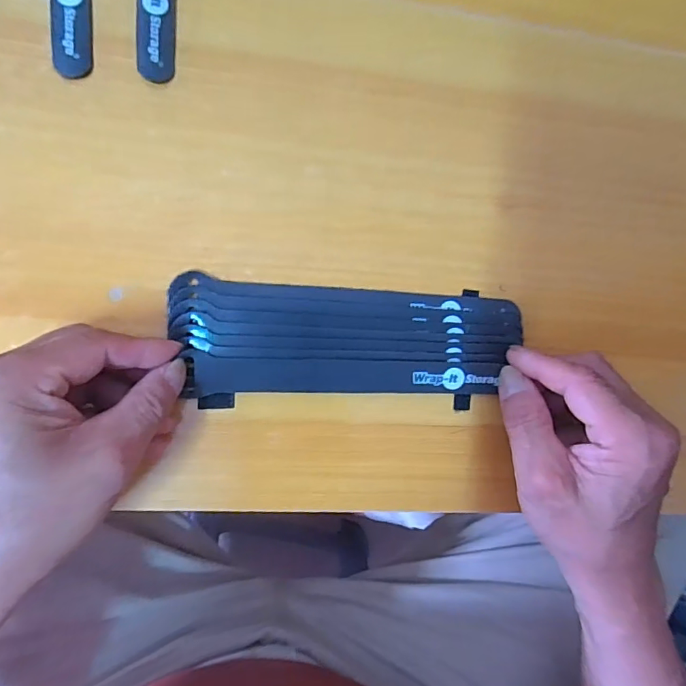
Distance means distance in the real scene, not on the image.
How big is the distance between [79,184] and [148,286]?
0.065 m

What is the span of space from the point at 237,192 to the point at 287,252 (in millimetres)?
43

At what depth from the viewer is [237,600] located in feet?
1.251

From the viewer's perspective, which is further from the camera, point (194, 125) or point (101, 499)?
point (194, 125)

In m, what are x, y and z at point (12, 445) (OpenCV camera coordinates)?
(-0.123, 0.038, 0.179)

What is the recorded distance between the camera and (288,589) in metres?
0.401

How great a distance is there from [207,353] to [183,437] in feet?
0.153

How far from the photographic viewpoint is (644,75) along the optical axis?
0.304 metres

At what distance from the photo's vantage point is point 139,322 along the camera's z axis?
256mm

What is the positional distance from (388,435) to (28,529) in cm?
17.7

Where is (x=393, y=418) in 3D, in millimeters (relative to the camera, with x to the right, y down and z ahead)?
(29, 44, 281)

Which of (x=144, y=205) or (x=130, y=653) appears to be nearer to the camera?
(x=144, y=205)

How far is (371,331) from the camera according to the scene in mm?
276

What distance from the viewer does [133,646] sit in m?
0.328

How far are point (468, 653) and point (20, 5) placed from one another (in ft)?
1.660

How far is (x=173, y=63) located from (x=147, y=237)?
0.096 m

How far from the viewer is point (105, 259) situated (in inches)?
10.12

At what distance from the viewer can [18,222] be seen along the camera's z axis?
0.822 feet

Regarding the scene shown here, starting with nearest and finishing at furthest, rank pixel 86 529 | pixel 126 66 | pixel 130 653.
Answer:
1. pixel 86 529
2. pixel 126 66
3. pixel 130 653

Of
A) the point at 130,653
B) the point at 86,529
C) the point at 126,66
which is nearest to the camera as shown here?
the point at 86,529

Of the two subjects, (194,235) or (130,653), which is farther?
(130,653)

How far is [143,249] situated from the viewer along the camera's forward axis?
0.259 meters

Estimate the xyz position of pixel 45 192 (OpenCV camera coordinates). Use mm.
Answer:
(-157, -79, 253)
